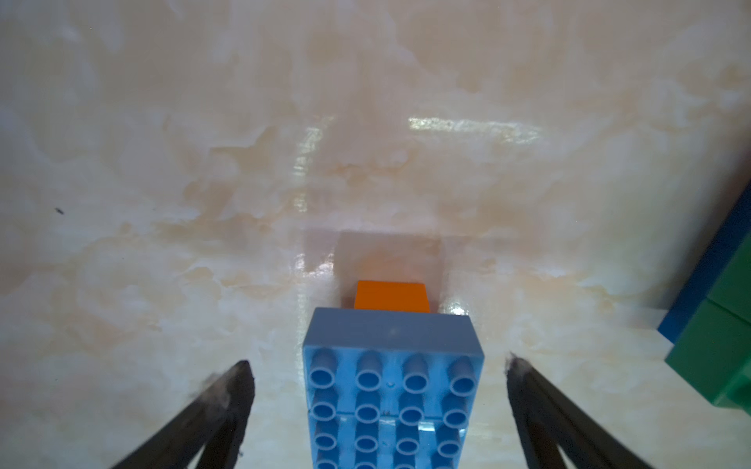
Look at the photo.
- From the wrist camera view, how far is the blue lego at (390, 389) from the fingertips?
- 0.7 cm.
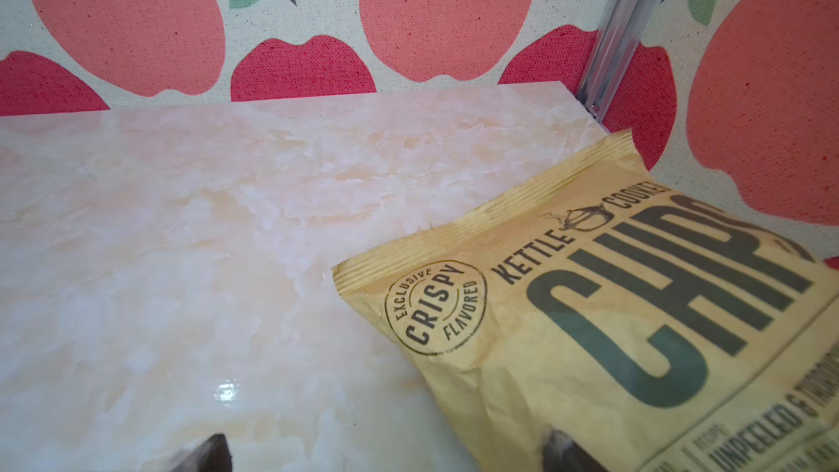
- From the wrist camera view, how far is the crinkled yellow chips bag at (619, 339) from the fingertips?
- 8.4 cm.
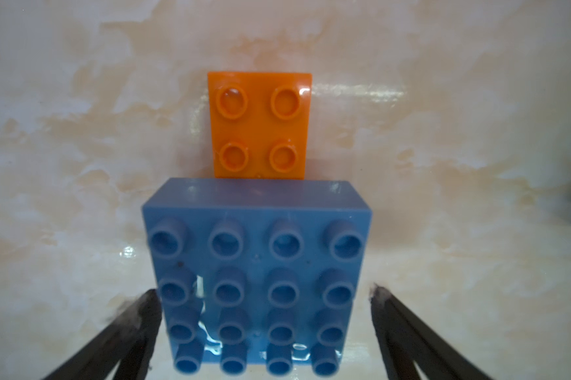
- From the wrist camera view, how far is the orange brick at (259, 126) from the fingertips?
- 7.1 cm.
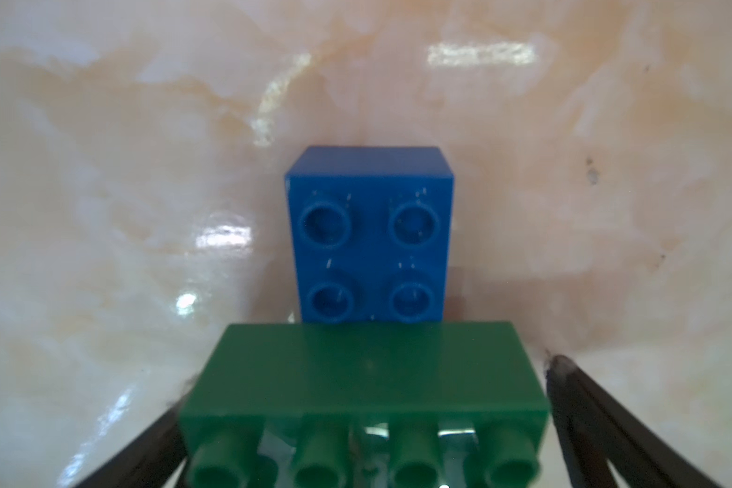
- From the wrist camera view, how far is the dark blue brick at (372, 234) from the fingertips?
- 5.3 cm.
